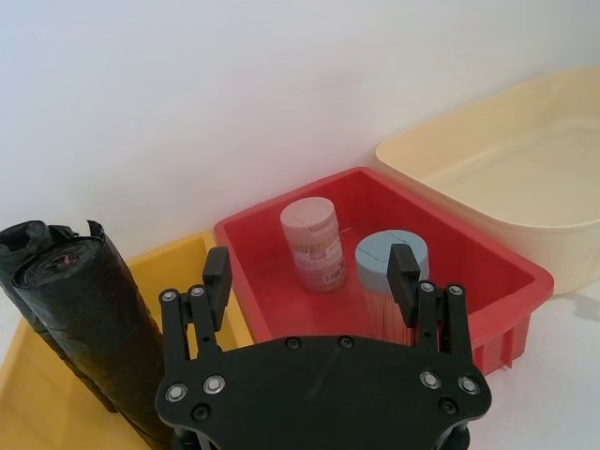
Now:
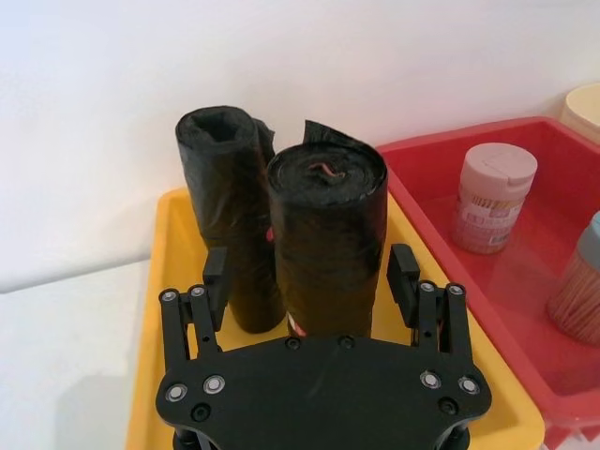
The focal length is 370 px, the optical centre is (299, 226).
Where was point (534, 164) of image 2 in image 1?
[331, 209]
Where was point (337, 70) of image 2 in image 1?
[160, 168]
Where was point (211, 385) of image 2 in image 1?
on the gripper
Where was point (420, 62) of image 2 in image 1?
[234, 147]
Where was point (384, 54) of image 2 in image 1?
[199, 148]
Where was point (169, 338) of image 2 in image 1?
on the gripper
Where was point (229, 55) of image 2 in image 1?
[54, 176]
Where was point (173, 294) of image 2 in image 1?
on the gripper
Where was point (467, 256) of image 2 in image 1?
[313, 297]
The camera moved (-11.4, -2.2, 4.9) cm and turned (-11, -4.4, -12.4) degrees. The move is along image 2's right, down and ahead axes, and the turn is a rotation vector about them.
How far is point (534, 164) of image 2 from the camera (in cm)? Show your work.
In image 1: (331, 209)
Lens distortion: small
Without the rotation = (331, 209) rotated by (11, 4.4, 12.4) degrees = (372, 147)
Parallax in x = 372 − 534 = -162 px
Pixels from centre = 372 − 299 = 73 px
Depth = (focal length × move right − pixels from centre × move ahead) / parallax = (370 × (-11.4) − 73 × 4.9) / (-162) = (-4218 − 357.7) / (-162) = -4575.7 / (-162) = 28.2 cm
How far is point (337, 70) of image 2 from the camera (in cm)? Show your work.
In image 1: (160, 168)
Lens distortion: small
Without the rotation = (160, 168) rotated by (11, 4.4, 12.4) degrees = (208, 68)
Parallax in x = 208 − 337 = -129 px
Pixels from centre = 208 − 299 = -91 px
Depth = (focal length × move right − pixels from centre × move ahead) / parallax = (370 × (-11.4) − (-91) × 4.9) / (-129) = (-4218 − (-445.9)) / (-129) = -3772.1 / (-129) = 29.2 cm
